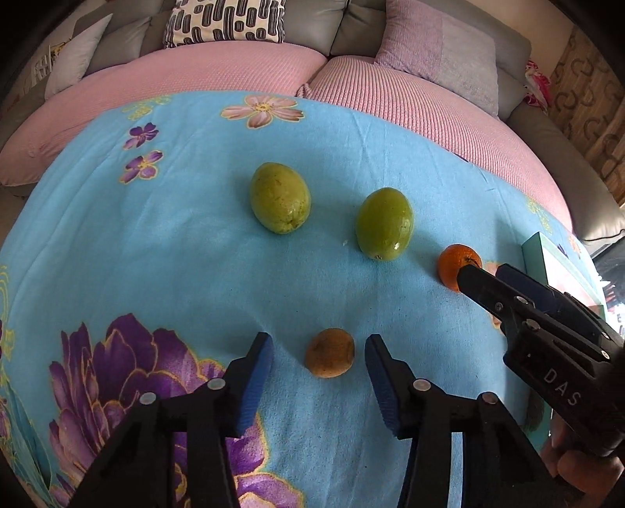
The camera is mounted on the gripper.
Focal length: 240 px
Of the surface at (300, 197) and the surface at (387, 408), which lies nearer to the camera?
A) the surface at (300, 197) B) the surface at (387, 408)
B) the surface at (387, 408)
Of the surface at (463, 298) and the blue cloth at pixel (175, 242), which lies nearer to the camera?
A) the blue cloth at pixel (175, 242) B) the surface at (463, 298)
A) the blue cloth at pixel (175, 242)
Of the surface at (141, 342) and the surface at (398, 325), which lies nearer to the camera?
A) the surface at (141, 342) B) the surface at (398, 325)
A) the surface at (141, 342)
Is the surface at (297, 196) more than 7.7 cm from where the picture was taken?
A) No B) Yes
B) Yes
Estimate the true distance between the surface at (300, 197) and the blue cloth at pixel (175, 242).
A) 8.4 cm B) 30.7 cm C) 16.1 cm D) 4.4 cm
A) 8.4 cm
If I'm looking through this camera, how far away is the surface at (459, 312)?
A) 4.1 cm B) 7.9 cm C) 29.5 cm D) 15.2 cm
D) 15.2 cm
